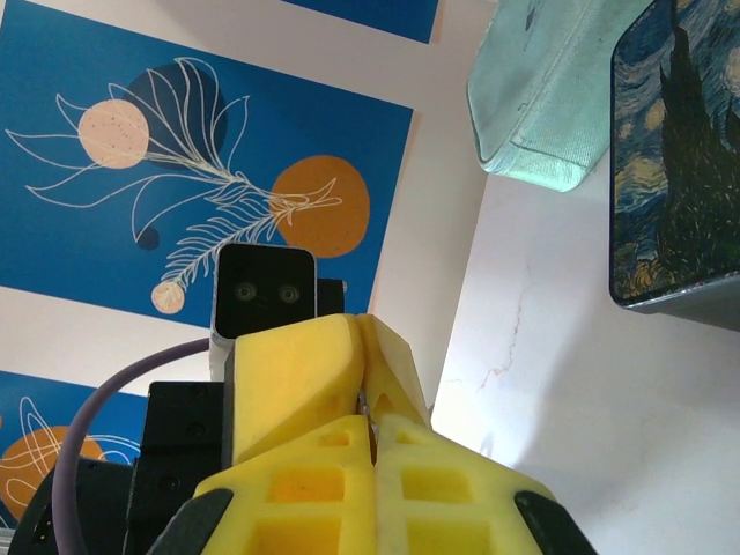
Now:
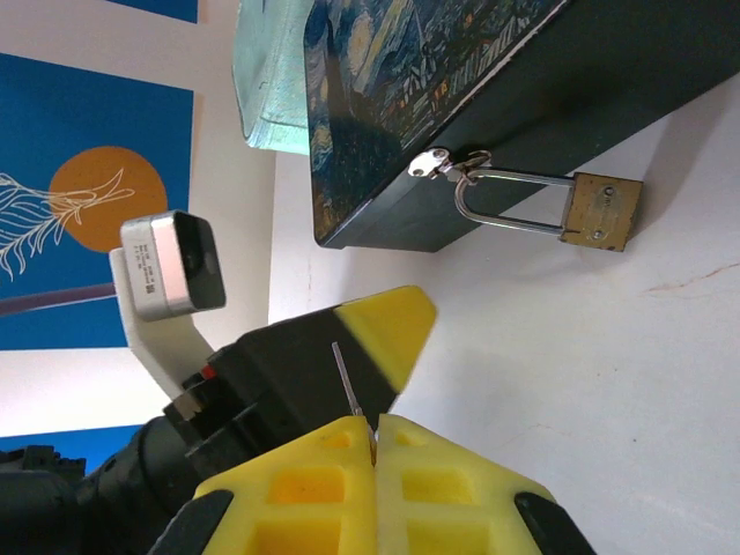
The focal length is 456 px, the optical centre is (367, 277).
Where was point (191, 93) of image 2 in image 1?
[410, 110]
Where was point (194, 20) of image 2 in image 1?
[426, 40]
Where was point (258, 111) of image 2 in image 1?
[508, 134]
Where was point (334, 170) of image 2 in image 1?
[670, 217]
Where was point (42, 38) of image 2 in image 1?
[293, 55]
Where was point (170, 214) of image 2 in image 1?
moved
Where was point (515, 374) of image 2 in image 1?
out of view
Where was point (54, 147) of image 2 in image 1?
[283, 152]
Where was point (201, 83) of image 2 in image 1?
[423, 102]
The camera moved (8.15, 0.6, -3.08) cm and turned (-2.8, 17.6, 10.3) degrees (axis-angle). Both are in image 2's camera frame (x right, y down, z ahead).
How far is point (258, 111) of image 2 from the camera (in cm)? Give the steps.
In image 1: (508, 134)
Lens distortion: small
Without the rotation = (508, 134) rotated by (2.8, -17.6, -10.3) degrees = (337, 105)
Shift in x = 337 - 258 = 79 px
Pixels from centre = 337 - 367 = -30 px
Depth = (focal length * move right - pixels from centre * move ahead) / shift = (456 * 8.15 - (-30) * (-3.08)) / 79 = (3716.4 - 92.4) / 79 = 3624 / 79 = 45.9 cm
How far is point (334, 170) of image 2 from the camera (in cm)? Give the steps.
In image 1: (670, 217)
Lens distortion: small
Without the rotation = (670, 217) rotated by (2.8, -17.6, -10.3) degrees = (485, 168)
Shift in x = 485 - 334 = 151 px
Pixels from centre = 485 - 367 = 118 px
Depth = (focal length * move right - pixels from centre * move ahead) / shift = (456 * 8.15 - 118 * (-3.08)) / 151 = (3716.4 - (-363.44)) / 151 = 4079.84 / 151 = 27.0 cm
